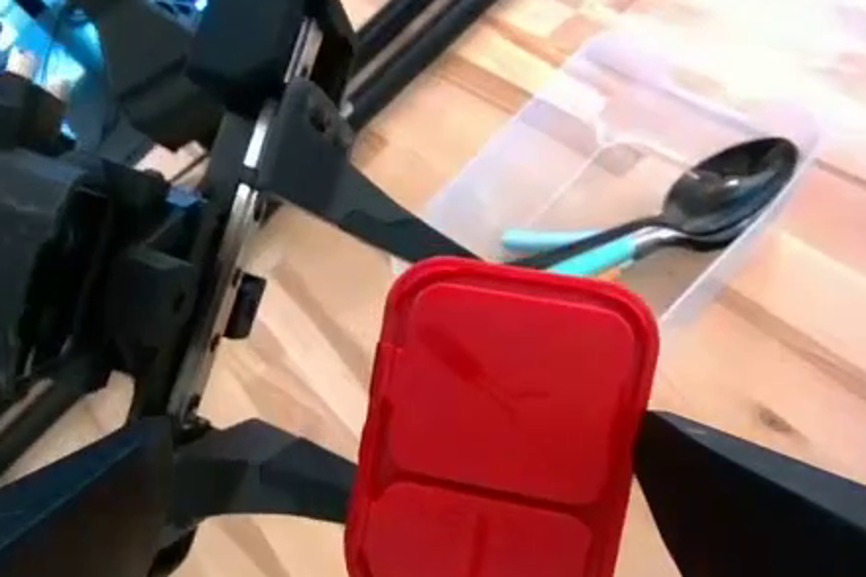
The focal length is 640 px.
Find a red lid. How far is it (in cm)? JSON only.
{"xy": [516, 353], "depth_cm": 10.8}
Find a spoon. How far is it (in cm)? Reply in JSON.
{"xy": [727, 188], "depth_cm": 34.1}
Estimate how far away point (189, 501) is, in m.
0.163
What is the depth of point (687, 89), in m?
0.421
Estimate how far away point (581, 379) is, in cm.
10.7
